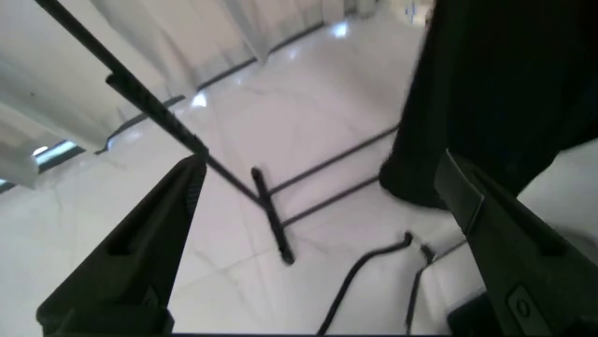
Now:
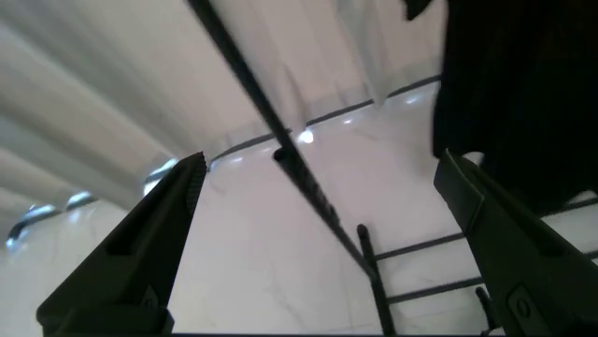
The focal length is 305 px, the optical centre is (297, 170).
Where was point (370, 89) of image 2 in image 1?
[250, 46]
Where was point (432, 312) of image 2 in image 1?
[317, 224]
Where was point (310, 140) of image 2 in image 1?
[204, 104]
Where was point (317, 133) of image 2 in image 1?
[209, 95]
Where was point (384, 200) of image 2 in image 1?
[273, 144]
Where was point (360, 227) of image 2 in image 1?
[253, 169]
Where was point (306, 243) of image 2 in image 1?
[209, 195]
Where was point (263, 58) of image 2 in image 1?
[136, 23]
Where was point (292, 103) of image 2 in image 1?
[178, 68]
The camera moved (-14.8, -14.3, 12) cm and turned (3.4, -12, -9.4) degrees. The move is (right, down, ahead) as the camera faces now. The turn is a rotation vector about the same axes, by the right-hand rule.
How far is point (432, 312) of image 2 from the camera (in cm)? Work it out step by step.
Match in image 1: (317, 224)
Lens distortion: small
Without the rotation = (317, 224) rotated by (-3.4, 12, 9.4) degrees = (372, 253)
Disparity in x = 372 - 432 = -60 px
Pixels from centre = 372 - 297 = 75 px
Depth = (focal length * move right - pixels from centre * move ahead) / disparity = (305 * (-14.8) - 75 * 12) / (-60) = (-4514 - 900) / (-60) = -5414 / (-60) = 90.2 cm
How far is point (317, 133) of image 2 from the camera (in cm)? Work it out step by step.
Match in image 1: (209, 95)
Lens distortion: small
Without the rotation = (209, 95) rotated by (-3.4, 12, 9.4) degrees = (287, 108)
Disparity in x = 287 - 317 = -30 px
Pixels from centre = 287 - 297 = -10 px
Depth = (focal length * move right - pixels from centre * move ahead) / disparity = (305 * (-14.8) - (-10) * 12) / (-30) = (-4514 - (-120)) / (-30) = -4394 / (-30) = 146.5 cm
